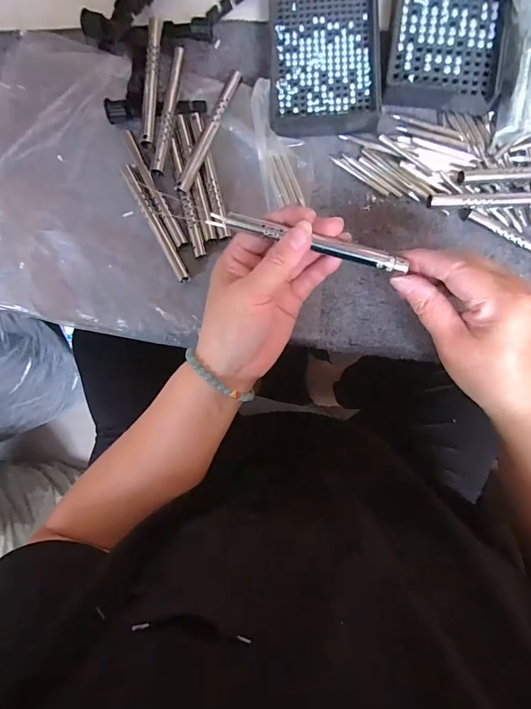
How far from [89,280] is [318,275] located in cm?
19.8

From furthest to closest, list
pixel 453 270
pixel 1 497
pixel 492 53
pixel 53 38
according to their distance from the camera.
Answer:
pixel 1 497
pixel 53 38
pixel 492 53
pixel 453 270

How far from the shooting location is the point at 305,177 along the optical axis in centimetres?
31.9

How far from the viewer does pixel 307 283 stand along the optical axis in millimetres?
280

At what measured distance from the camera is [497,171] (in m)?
0.316

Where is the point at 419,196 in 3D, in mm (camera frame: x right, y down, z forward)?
(129, -132, 315)

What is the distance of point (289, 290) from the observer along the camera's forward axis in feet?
0.921

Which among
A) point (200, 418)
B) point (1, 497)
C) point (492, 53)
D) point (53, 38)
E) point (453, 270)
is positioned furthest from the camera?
point (1, 497)

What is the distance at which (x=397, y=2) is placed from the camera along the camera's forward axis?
0.314 m

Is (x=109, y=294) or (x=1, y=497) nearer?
(x=109, y=294)

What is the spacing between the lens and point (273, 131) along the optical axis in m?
0.315

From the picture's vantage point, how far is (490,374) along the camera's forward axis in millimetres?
230

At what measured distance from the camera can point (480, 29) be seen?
30.8 cm

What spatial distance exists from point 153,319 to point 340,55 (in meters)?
0.271

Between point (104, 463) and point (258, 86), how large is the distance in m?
0.313

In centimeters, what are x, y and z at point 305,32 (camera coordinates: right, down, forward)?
(3.4, -27.0, 31.7)

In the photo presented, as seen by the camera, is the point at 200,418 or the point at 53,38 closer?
the point at 200,418

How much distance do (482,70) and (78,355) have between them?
559mm

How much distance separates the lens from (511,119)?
304 millimetres

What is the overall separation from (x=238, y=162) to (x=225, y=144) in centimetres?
1.9

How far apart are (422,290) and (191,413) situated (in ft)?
0.580

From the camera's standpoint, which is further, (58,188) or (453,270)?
(58,188)

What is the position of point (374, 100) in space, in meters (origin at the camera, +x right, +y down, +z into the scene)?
(0.089, -0.208, 0.308)
